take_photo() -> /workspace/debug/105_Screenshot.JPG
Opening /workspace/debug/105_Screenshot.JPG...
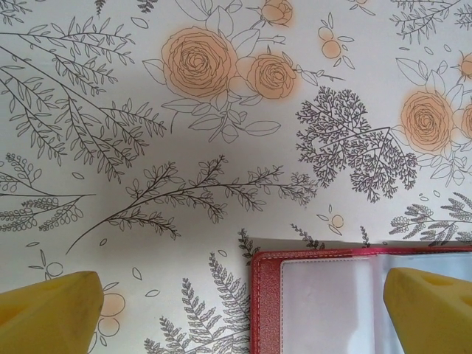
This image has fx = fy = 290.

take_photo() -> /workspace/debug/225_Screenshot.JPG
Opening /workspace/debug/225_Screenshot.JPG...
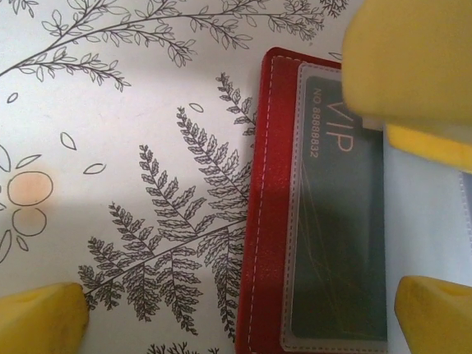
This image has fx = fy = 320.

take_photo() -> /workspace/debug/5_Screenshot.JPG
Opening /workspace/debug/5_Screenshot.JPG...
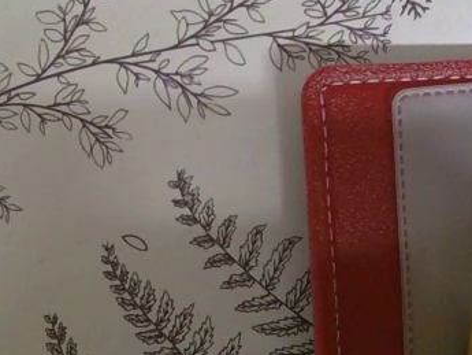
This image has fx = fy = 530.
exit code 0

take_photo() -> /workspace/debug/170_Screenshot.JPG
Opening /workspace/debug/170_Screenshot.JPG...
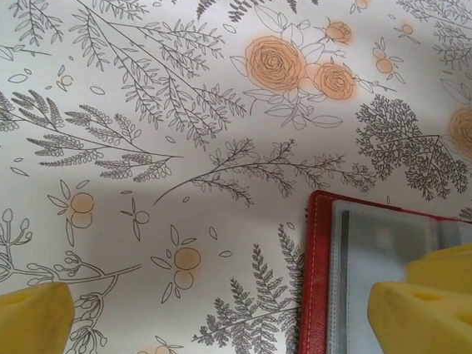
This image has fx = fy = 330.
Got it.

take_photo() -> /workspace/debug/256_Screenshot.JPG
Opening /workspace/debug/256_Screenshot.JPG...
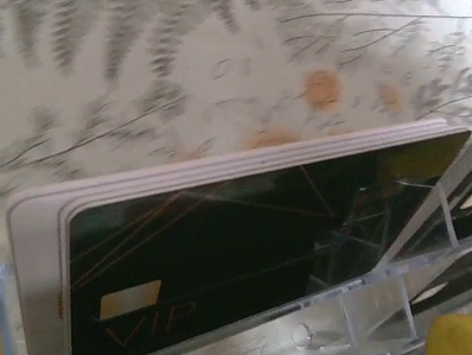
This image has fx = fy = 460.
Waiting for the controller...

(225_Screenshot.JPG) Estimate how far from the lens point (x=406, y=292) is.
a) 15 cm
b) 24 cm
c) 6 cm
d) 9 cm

d) 9 cm

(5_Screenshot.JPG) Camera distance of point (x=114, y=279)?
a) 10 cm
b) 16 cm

a) 10 cm

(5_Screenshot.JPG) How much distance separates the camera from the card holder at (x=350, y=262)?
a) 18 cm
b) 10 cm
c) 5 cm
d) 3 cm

b) 10 cm

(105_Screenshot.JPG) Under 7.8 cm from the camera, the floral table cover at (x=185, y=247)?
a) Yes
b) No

b) No

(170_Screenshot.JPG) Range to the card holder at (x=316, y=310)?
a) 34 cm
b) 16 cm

b) 16 cm

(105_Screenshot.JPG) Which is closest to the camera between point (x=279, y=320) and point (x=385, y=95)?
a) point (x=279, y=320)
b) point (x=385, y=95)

a) point (x=279, y=320)

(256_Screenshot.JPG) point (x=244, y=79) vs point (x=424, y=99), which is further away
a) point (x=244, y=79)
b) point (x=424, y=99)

b) point (x=424, y=99)

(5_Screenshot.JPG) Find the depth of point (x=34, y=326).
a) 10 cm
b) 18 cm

a) 10 cm

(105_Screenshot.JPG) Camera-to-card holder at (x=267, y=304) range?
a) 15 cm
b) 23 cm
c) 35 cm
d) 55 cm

a) 15 cm

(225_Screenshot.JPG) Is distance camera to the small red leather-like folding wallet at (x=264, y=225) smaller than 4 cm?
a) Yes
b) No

b) No

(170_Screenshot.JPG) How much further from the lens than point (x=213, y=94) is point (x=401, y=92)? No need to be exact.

3 cm

